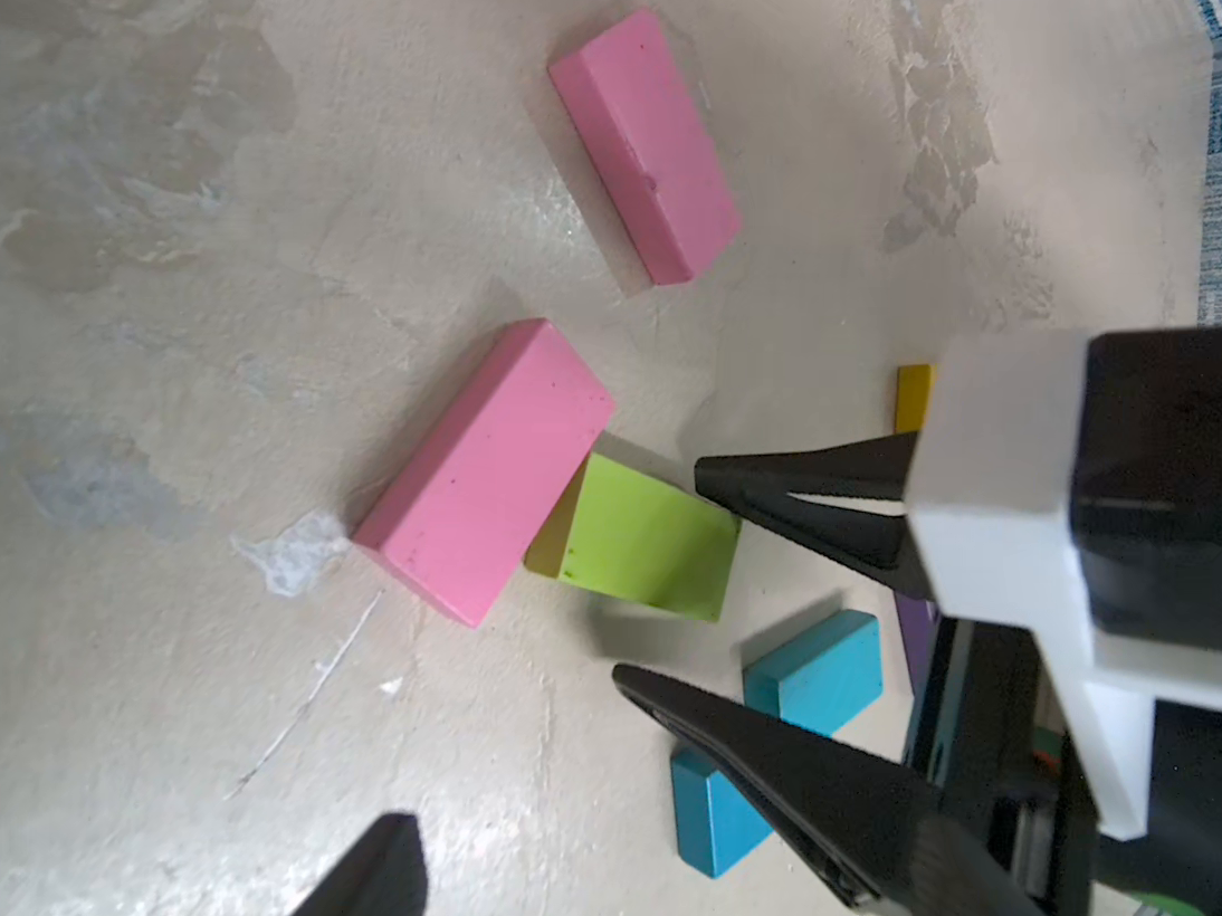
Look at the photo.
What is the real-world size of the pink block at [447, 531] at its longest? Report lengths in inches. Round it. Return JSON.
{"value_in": 2}

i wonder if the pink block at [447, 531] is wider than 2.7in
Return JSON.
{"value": false}

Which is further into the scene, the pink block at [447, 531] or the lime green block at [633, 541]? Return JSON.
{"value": "lime green block"}

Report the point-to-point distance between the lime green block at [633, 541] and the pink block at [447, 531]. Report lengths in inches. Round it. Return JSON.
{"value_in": 2}

